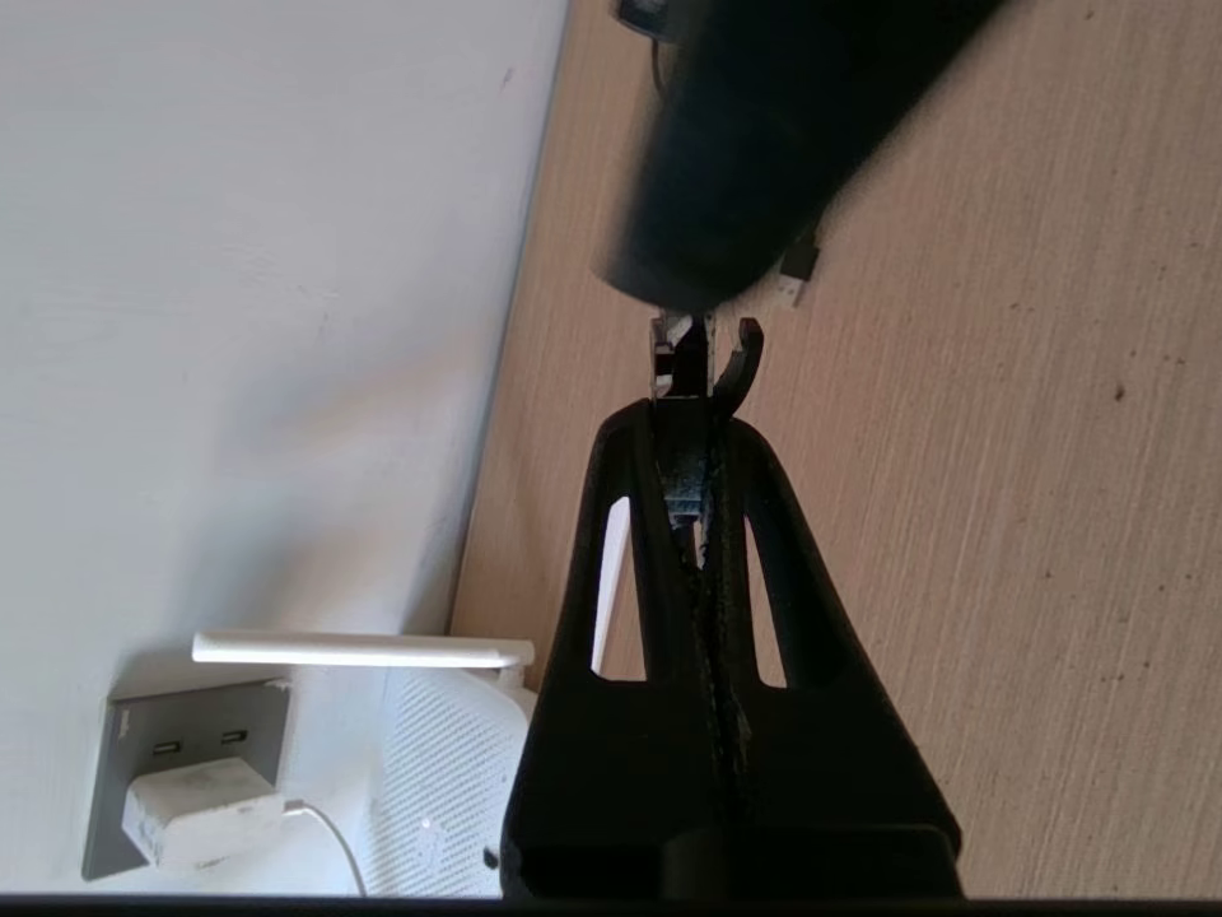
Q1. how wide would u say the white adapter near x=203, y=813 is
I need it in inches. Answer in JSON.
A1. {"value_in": 1.8}

